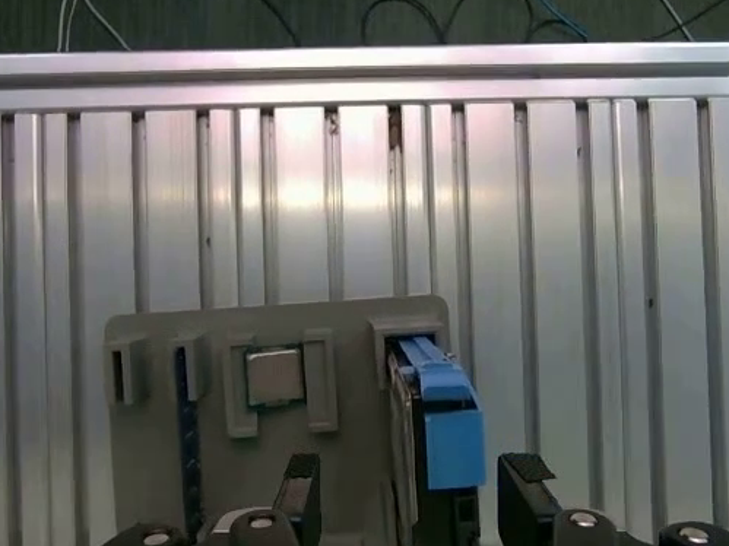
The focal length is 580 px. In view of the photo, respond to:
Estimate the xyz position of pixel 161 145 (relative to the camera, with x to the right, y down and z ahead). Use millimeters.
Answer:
(-126, -80, 359)

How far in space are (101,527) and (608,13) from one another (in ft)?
4.28

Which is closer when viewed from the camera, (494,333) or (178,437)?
(178,437)

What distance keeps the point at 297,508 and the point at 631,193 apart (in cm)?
32.2

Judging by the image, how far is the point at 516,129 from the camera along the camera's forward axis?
1.211ft

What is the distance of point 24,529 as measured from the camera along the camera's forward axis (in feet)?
1.17

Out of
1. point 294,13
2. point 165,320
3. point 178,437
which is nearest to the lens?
point 178,437

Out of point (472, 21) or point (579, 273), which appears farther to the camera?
point (472, 21)

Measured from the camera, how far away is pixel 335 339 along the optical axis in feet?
1.15

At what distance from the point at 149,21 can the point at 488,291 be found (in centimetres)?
111.5

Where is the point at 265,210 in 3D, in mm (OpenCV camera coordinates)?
(-63, -39, 367)

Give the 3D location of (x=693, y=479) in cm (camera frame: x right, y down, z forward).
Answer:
(20.9, 13.1, 36.6)

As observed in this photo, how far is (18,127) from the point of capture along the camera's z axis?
0.35 meters

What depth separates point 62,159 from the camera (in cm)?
35.7

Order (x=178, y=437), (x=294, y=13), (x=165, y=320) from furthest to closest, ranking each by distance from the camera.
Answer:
1. (x=294, y=13)
2. (x=165, y=320)
3. (x=178, y=437)

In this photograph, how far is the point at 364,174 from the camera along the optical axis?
1.187 ft

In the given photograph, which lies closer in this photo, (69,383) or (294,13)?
(69,383)

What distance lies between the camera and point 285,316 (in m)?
0.35

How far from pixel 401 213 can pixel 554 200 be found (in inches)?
3.85

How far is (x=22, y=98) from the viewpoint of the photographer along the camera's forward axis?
0.35m

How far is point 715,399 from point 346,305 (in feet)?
0.80

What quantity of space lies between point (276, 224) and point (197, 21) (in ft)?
3.31

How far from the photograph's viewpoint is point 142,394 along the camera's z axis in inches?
13.45
